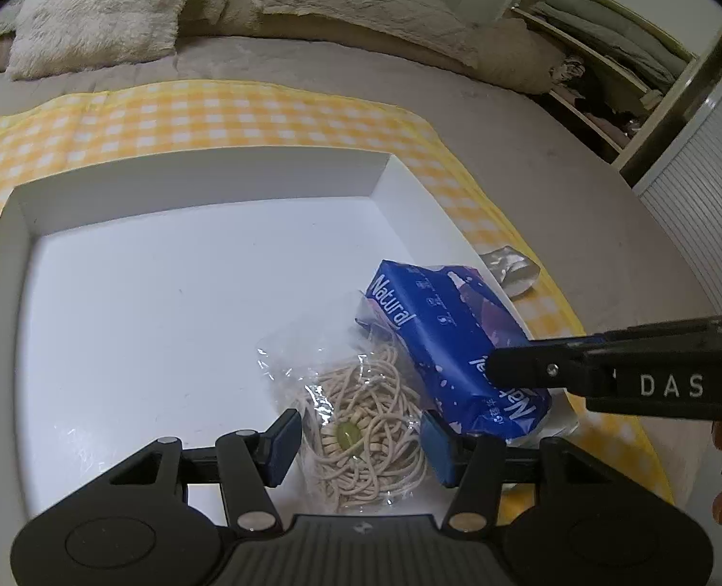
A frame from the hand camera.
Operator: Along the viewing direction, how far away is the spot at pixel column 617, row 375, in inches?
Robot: 3.3 in
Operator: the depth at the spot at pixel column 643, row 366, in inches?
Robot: 3.0 in
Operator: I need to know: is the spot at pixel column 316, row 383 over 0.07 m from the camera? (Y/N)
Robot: Y
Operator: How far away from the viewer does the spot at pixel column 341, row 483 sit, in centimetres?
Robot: 13.9 cm
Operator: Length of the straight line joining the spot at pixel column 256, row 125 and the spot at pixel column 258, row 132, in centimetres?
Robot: 1.9 cm
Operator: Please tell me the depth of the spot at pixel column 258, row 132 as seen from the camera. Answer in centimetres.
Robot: 35.4 cm
